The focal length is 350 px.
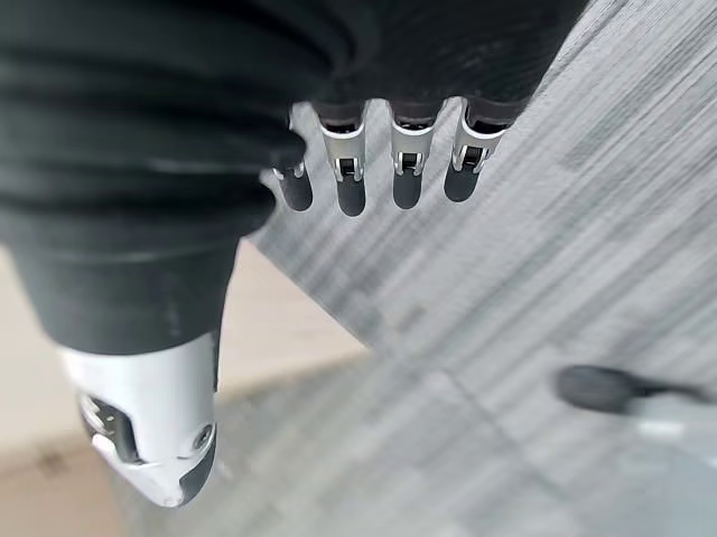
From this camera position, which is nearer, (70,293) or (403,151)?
(70,293)

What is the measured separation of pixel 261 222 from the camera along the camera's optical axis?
0.07 m

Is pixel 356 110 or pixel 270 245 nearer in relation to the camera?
pixel 356 110

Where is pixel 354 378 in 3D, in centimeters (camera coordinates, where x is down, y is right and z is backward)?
(18.1, 2.5, -68.9)

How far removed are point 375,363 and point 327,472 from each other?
26.0 cm

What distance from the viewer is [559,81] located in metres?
0.52

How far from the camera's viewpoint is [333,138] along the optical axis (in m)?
0.12

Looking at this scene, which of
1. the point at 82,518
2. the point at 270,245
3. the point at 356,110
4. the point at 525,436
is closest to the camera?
the point at 356,110

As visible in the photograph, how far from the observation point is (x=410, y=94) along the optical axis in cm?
8.5

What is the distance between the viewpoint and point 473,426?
1.920 ft

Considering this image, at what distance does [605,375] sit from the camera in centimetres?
50.1

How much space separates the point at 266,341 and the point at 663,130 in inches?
23.64

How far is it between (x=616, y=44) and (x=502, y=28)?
2.033 feet

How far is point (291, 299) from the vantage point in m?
0.64

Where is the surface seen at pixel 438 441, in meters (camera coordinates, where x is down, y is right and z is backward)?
(0.270, 0.169, -0.613)

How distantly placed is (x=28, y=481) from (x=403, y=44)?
125.2 cm

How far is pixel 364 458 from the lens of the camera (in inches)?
26.79

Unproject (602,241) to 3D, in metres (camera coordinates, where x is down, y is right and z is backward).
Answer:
(-0.064, 0.369, -0.499)

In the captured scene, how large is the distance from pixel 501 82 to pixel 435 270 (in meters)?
0.54

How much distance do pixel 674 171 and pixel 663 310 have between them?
0.18 meters

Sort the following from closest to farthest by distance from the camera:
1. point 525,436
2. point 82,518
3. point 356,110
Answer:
point 356,110, point 525,436, point 82,518

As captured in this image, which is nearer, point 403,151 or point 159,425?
point 159,425

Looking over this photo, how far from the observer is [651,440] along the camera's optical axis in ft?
1.56
